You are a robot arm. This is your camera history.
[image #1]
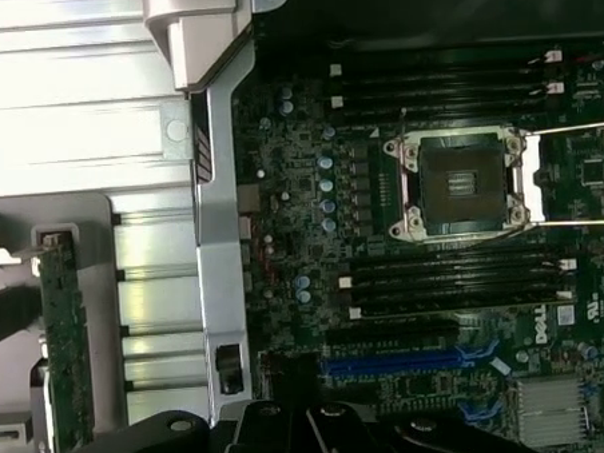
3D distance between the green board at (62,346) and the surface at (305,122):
20.6 cm
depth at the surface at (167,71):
35.6 cm
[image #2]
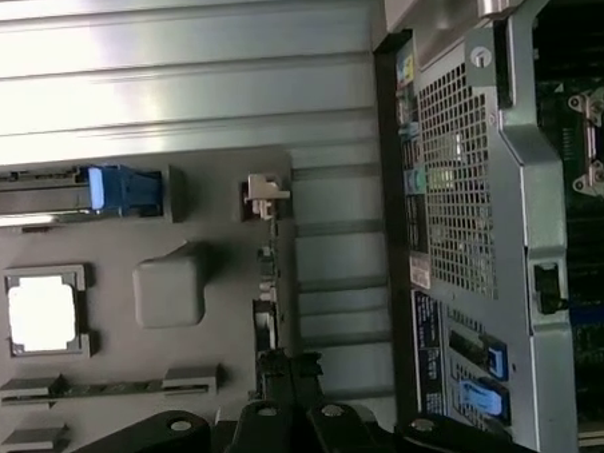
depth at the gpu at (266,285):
29.7 cm
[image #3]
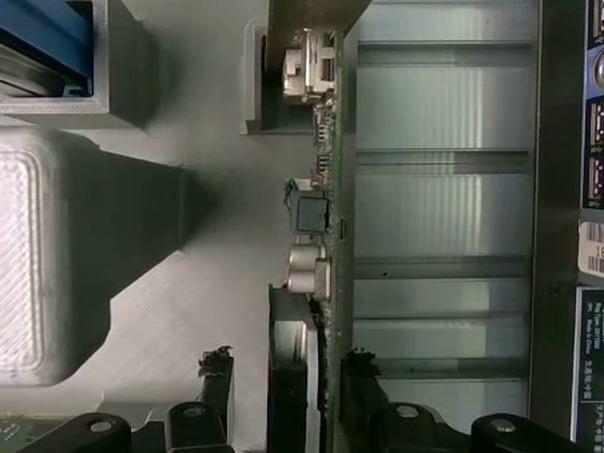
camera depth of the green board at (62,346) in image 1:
29.5 cm
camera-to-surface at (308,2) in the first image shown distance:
22.7 cm
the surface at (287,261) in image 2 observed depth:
36.9 cm
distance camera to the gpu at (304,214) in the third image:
12.4 cm
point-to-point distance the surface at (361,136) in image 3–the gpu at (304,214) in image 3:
8.3 cm
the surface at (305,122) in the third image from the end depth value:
35.0 cm
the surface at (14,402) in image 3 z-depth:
19.2 cm
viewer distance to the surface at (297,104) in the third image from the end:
34.9 cm
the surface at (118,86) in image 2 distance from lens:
35.6 cm
